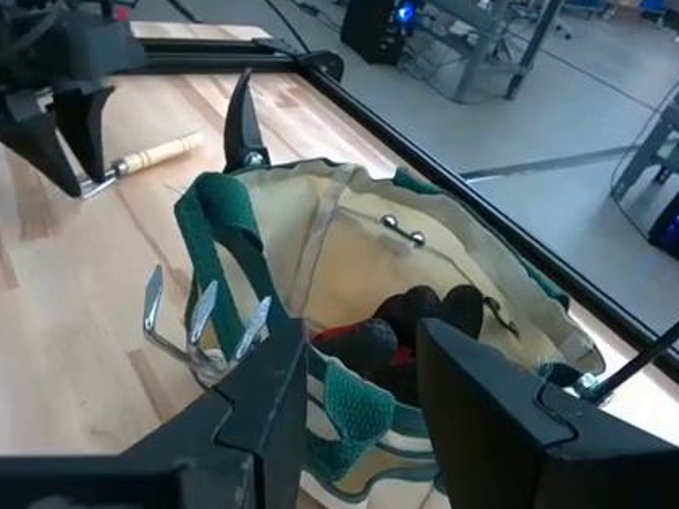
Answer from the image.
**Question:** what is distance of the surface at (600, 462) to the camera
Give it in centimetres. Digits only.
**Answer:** 5.1

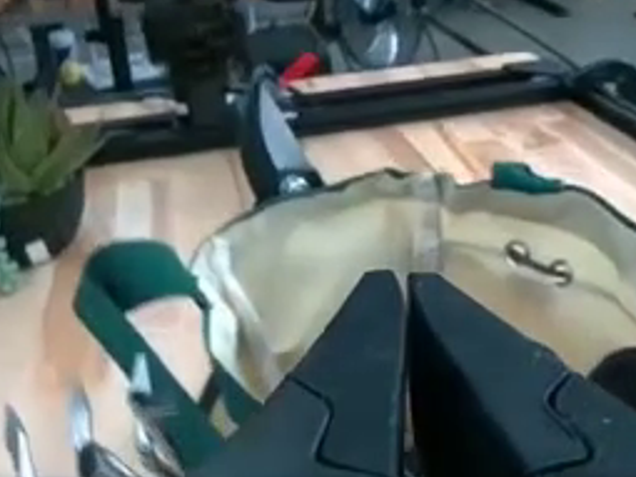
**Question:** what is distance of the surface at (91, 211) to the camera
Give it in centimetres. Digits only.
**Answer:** 66.1

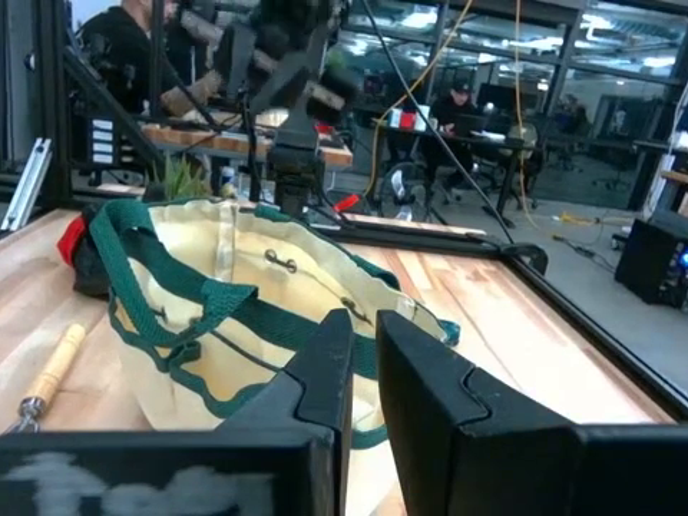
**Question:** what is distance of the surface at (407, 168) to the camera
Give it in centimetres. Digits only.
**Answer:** 389.2

